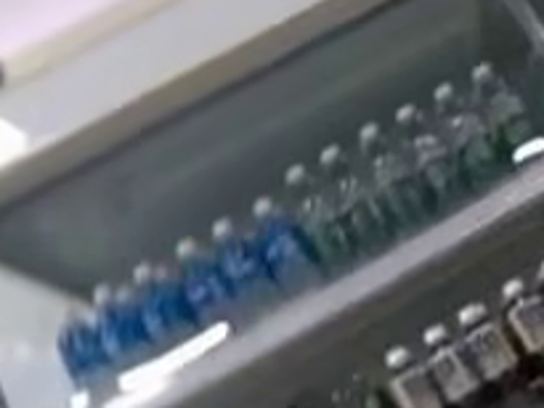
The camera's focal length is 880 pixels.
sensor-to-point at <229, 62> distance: 136 cm
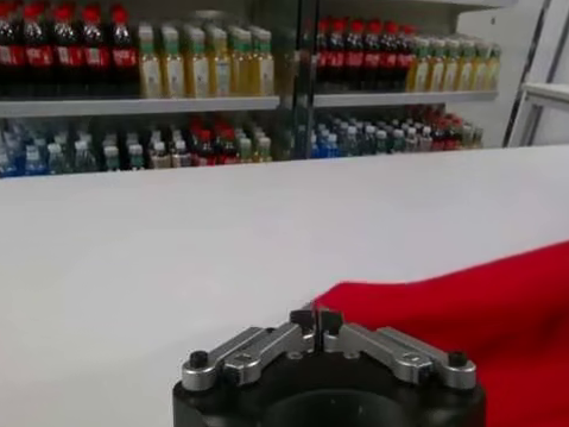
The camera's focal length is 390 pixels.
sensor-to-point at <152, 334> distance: 26 cm
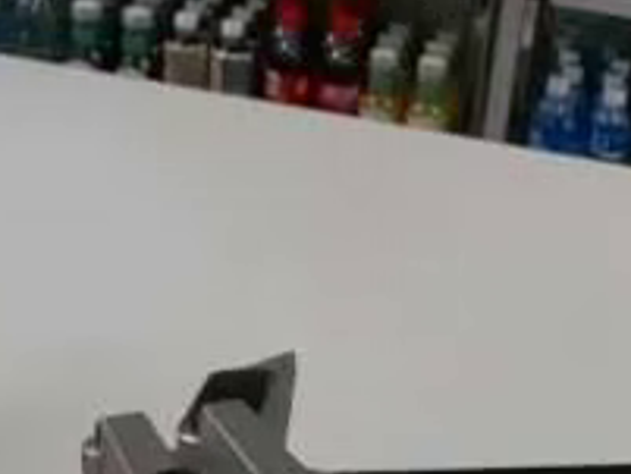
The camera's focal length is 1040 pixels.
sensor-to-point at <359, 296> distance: 48 cm
